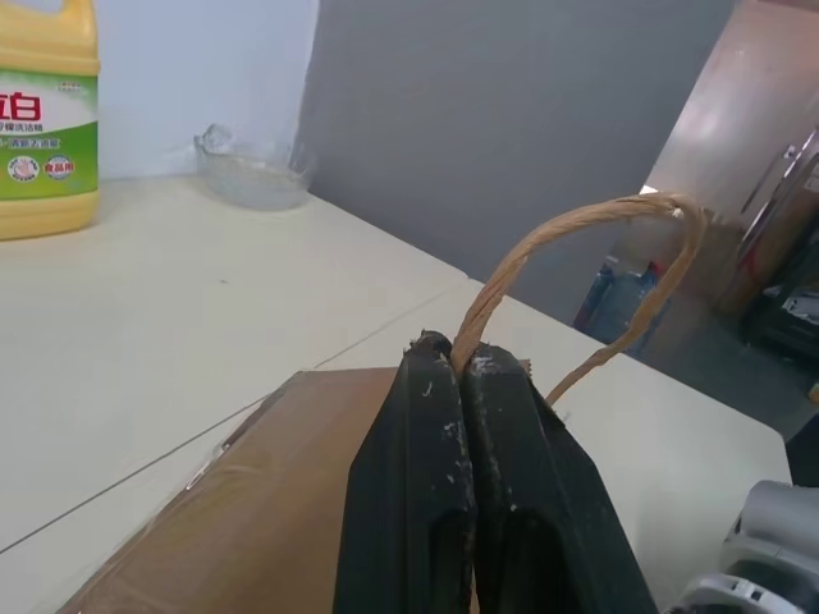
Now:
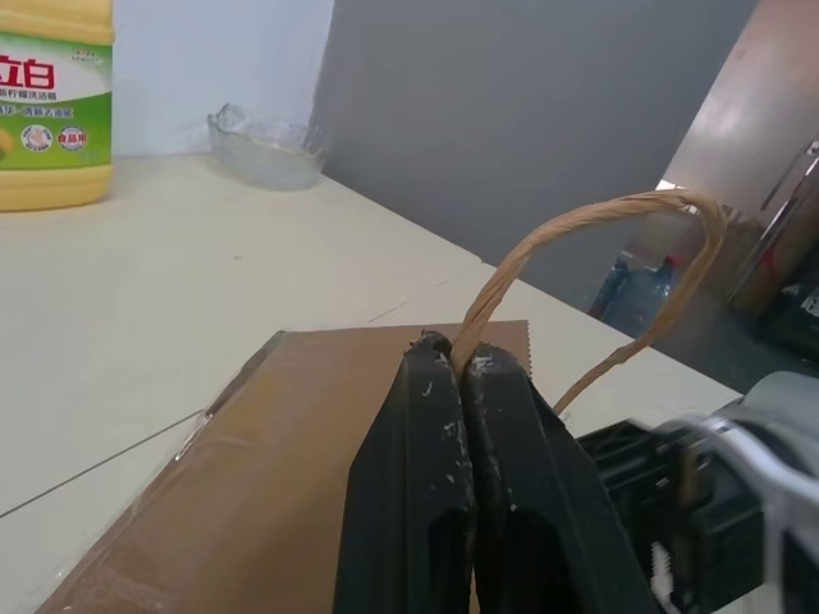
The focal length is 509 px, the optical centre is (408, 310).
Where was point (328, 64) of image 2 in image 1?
[312, 83]
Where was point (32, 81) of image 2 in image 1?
[19, 113]
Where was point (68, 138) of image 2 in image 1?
[55, 168]
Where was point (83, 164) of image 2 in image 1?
[70, 192]
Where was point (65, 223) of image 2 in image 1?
[53, 251]
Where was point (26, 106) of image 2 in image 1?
[12, 138]
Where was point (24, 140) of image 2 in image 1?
[11, 171]
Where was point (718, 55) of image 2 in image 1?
[693, 71]
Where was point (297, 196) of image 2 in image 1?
[284, 215]
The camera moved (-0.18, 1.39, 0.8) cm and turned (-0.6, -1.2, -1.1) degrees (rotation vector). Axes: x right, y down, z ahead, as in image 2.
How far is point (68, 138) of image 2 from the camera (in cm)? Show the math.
Match in image 1: (55, 168)
Lens distortion: small
Corrected for the turn = (55, 168) rotated by (0.6, 1.2, 1.1) degrees = (72, 158)
Disparity in y = 158 - 138 = 20 px
Pixels from centre = 158 - 310 = -152 px
Depth = (focal length * move down - pixels from centre * move ahead) / disparity = (509 * 1.39 - (-152) * 0.8) / 20 = (707.51 - (-121.6)) / 20 = 829.11 / 20 = 41.5 cm
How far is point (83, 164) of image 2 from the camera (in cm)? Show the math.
Match in image 1: (70, 192)
Lens distortion: small
Corrected for the turn = (70, 192) rotated by (0.6, 1.2, 1.1) degrees = (87, 182)
Disparity in y = 182 - 164 = 18 px
Pixels from centre = 182 - 310 = -128 px
Depth = (focal length * move down - pixels from centre * move ahead) / disparity = (509 * 1.39 - (-128) * 0.8) / 18 = (707.51 - (-102.4)) / 18 = 809.91 / 18 = 45.0 cm
